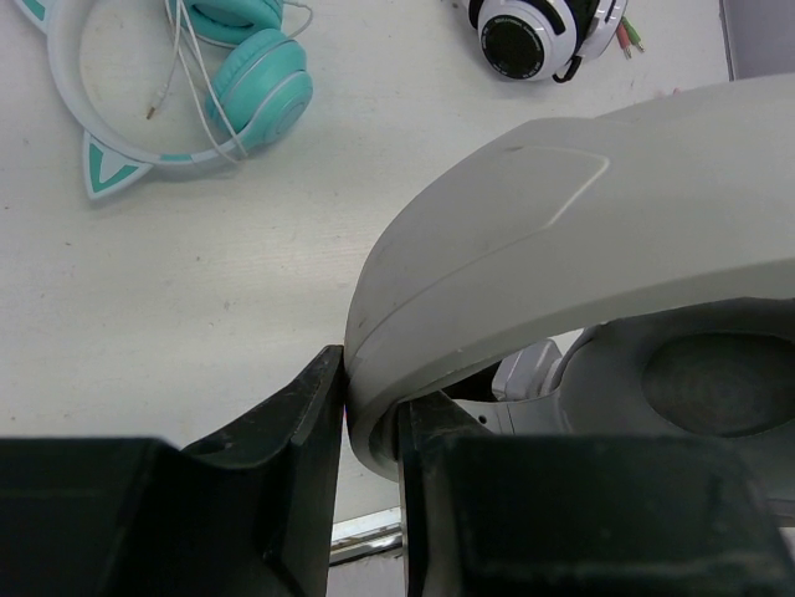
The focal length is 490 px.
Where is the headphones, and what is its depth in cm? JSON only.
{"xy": [531, 37], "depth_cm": 43.2}
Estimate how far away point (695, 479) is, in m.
0.033
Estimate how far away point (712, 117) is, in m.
0.076
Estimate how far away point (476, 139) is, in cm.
49.6
